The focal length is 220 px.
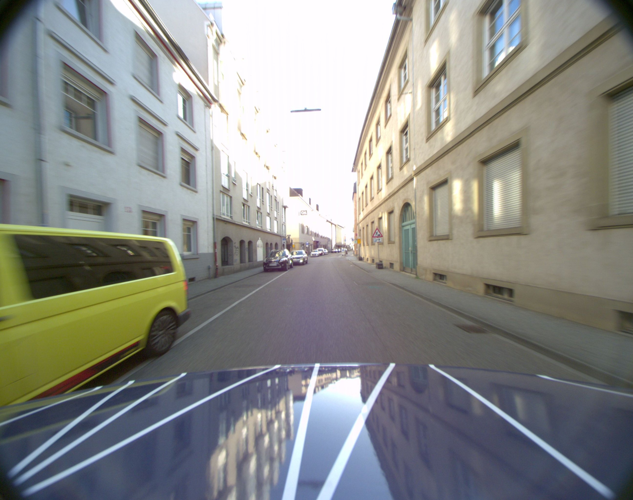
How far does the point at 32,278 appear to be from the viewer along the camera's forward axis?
198 cm

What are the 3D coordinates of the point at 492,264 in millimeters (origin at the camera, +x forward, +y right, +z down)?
(6008, 4720, 331)

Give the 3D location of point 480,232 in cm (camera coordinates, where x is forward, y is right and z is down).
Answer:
(643, 471, -59)

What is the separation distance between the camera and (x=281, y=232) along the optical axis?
29969 mm

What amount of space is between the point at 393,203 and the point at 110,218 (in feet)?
44.6

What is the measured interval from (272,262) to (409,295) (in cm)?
1091

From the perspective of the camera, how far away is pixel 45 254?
218 cm

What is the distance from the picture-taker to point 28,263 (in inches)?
79.3

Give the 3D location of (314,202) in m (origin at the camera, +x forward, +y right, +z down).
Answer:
(64.51, -0.96, -14.40)

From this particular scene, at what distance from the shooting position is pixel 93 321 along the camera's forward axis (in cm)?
244

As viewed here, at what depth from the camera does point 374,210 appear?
19798 millimetres

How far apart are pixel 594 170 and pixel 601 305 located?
7.43ft

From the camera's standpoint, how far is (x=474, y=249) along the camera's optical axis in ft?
22.0

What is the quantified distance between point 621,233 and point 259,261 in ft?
65.1

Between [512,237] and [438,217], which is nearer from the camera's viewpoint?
[512,237]

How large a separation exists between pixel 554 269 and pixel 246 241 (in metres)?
16.5

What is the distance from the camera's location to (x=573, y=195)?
4066mm

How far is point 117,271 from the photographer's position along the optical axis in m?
2.79

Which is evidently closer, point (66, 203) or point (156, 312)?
point (156, 312)

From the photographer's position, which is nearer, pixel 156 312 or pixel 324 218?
pixel 156 312

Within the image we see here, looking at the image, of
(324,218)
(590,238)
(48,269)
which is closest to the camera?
(48,269)

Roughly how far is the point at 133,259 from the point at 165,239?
6.29m

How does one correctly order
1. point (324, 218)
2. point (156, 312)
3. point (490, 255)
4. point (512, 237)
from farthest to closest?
point (324, 218), point (490, 255), point (512, 237), point (156, 312)
